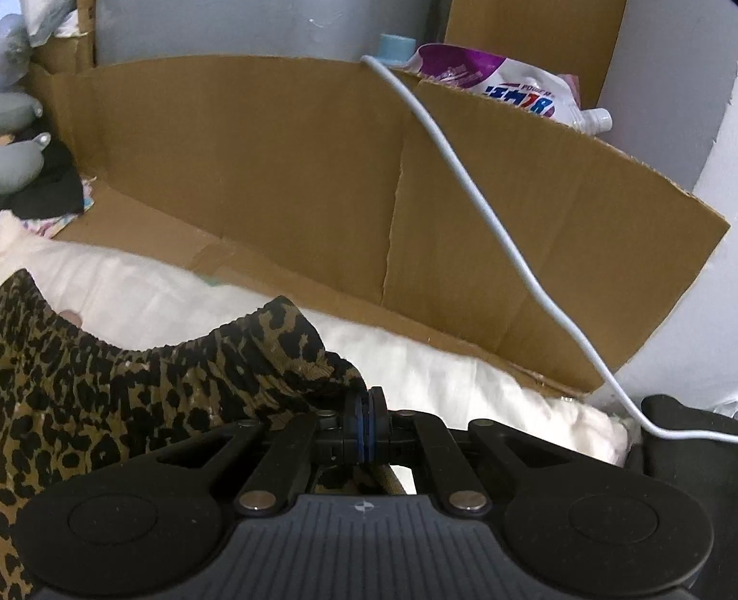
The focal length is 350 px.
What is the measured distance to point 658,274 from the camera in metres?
0.198

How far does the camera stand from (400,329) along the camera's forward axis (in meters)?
0.315

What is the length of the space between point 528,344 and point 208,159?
370 mm

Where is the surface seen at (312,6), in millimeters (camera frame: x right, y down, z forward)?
(-55, -292, 261)

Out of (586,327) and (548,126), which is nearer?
(548,126)

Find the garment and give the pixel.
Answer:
(130, 380)

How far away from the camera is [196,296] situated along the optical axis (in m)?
0.296

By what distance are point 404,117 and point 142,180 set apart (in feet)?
1.268

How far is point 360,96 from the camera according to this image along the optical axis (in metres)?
0.236

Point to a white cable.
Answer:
(490, 217)

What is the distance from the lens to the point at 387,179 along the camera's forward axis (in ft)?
0.877

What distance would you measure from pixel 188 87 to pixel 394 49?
219mm

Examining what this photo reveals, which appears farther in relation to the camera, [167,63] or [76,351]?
[167,63]

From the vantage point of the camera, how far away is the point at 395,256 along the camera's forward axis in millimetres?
304

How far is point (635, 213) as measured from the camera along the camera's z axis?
0.604ft

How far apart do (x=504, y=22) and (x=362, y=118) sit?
36.0 cm

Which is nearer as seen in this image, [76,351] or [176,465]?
[176,465]

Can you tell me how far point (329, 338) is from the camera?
0.928 ft

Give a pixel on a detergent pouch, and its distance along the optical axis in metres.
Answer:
[504,83], 0.229 metres

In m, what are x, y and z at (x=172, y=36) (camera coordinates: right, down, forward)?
(-0.238, -0.325, 0.295)
